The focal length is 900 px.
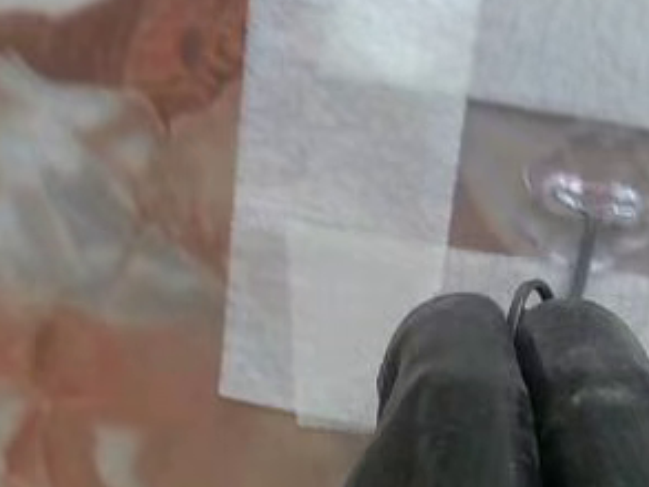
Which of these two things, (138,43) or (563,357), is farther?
(138,43)

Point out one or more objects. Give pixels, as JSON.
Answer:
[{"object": "clear hook", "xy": [590, 200]}]

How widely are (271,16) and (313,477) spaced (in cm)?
7.4

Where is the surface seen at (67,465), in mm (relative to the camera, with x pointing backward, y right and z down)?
(-155, -43, 38)

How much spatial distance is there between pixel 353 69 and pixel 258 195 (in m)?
0.024

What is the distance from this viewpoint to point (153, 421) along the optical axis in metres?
0.152

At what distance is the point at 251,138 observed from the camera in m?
0.141

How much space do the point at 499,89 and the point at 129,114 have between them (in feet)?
0.184

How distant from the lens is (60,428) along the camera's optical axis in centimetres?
15.4

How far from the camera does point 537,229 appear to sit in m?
0.139

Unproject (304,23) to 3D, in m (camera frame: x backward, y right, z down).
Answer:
(-0.137, -0.003, -0.032)

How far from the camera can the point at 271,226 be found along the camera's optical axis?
0.144 metres

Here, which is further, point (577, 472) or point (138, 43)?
point (138, 43)

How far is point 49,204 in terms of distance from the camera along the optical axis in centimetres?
14.7

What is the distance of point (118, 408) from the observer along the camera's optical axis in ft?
0.500

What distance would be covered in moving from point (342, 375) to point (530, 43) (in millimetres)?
60

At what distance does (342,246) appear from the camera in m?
0.143

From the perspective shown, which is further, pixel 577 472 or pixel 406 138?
pixel 406 138
